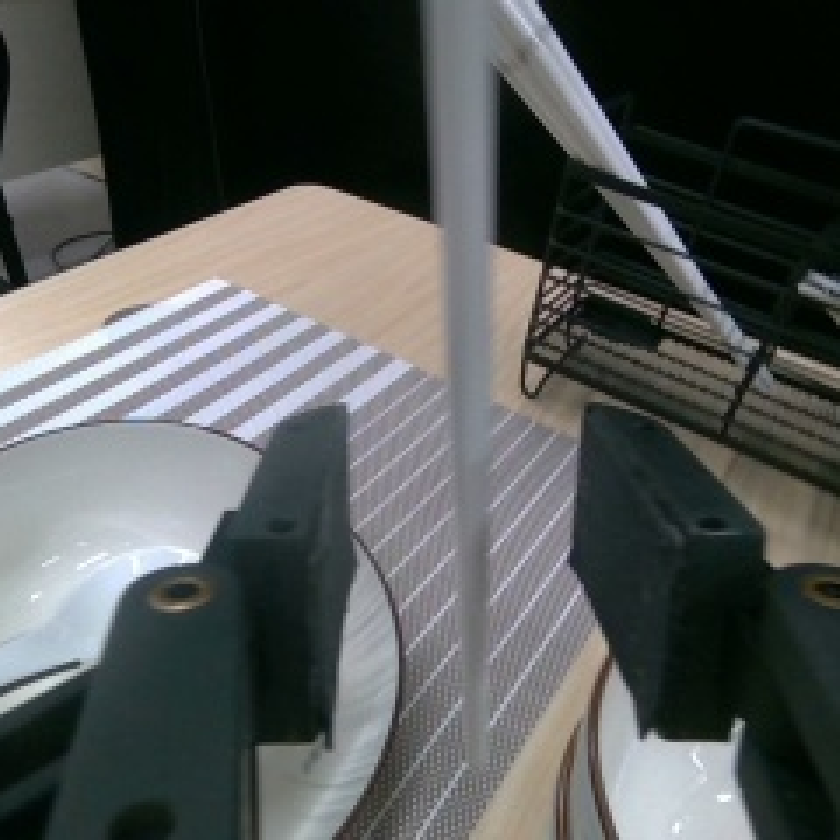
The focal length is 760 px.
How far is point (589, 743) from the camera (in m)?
0.153
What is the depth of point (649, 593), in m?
0.080
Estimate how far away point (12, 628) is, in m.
0.215
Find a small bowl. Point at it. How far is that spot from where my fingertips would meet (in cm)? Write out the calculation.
Where the fingertips would meet: at (457, 469), depth ≈ 11.4 cm
Small bowl: at (99, 495), depth ≈ 24.4 cm
Ahead = object depth - fingertip depth = 24.4 - 11.4 = 13.0 cm
Right of the fingertips ≈ -10.4 cm
Down from the fingertips ≈ 1.7 cm
Straight-line distance = sqrt(ahead^2 + right^2 + down^2) = sqrt(13.0^2 + (-10.4)^2 + 1.7^2) = 16.7 cm
